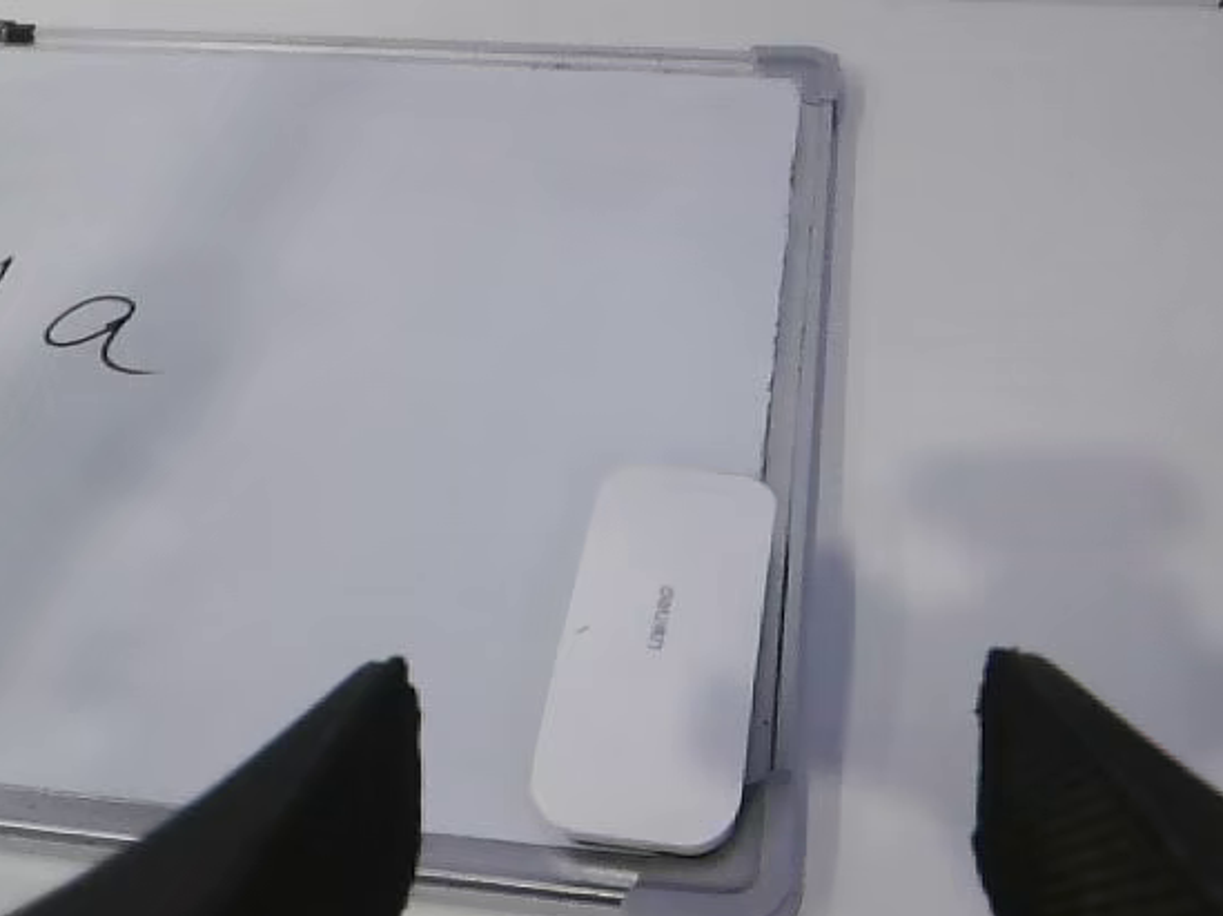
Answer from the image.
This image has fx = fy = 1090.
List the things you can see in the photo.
Whiteboard, white eraser, handwriting, two dark gripper fingers

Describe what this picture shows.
A gripper's two dark fingers reach toward a white, rounded rectangular eraser resting on the corner of a grey-framed whiteboard with some black handwriting on it.

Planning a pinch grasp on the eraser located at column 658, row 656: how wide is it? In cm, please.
6.1 cm.

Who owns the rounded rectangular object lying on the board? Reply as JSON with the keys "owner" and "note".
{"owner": null, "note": "The photo can't show who owns it."}

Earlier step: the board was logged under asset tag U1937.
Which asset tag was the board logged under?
U1937

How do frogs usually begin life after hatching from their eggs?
Most frogs begin life as tadpoles that swim in water.

